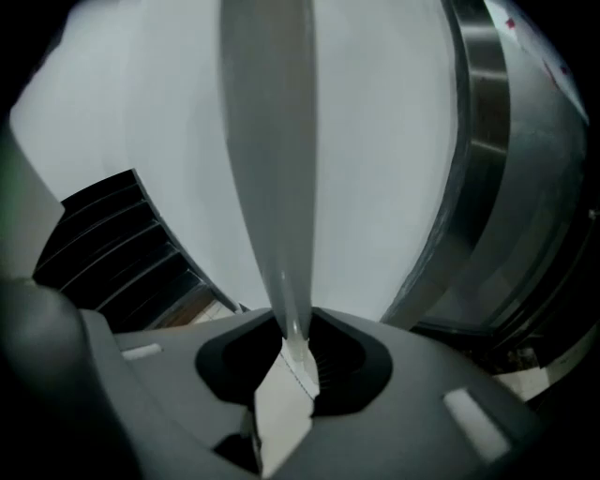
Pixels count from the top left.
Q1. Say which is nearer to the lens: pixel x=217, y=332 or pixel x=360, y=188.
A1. Pixel x=217, y=332 is nearer the lens.

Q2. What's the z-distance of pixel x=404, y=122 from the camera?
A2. Depth: 16.0 cm.

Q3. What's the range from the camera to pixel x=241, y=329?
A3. Close to 7.0 cm.

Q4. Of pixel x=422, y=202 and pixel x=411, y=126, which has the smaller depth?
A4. It's pixel x=411, y=126.

